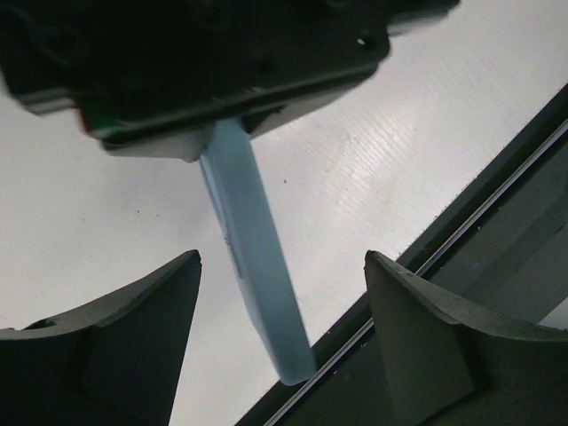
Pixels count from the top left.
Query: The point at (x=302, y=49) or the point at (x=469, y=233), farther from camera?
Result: point at (x=469, y=233)
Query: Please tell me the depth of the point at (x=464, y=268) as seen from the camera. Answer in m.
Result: 0.319
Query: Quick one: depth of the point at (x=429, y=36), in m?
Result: 0.260
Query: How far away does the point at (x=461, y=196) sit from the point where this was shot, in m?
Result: 0.302
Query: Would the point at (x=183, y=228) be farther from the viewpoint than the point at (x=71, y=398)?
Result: Yep
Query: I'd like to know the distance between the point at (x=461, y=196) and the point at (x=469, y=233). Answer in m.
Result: 0.037
